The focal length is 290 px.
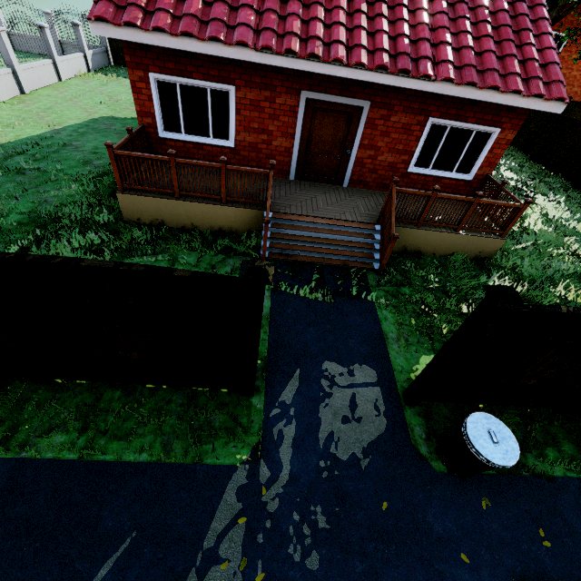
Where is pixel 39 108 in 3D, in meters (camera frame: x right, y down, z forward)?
(-10.60, -7.69, 12.27)

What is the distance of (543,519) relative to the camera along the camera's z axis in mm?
3973

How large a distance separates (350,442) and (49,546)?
3.75 meters

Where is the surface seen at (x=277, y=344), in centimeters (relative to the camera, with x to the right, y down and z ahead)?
(-24, 99, 532)

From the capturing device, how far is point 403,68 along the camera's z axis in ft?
20.6

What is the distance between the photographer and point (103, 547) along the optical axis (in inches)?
126

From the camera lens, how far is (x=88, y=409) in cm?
417

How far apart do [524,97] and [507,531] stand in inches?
337

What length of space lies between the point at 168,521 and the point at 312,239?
5.81m

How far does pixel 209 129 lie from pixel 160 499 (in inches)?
317

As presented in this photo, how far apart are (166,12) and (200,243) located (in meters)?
4.69

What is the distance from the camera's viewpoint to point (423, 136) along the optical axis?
7840mm

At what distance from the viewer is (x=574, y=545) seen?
12.5 ft

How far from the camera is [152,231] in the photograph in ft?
24.2

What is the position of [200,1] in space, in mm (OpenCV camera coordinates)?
(-1906, -6100, 6129)

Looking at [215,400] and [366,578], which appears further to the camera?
[215,400]

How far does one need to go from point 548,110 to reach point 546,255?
13.3ft

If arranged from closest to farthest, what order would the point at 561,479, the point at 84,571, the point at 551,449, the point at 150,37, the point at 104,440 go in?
the point at 84,571 < the point at 104,440 < the point at 561,479 < the point at 551,449 < the point at 150,37

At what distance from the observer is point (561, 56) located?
23.7 m

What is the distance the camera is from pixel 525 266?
326 inches

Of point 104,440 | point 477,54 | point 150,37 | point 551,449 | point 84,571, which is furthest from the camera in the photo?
point 477,54

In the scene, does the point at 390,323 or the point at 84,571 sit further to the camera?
the point at 390,323

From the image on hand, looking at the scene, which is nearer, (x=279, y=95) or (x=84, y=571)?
(x=84, y=571)
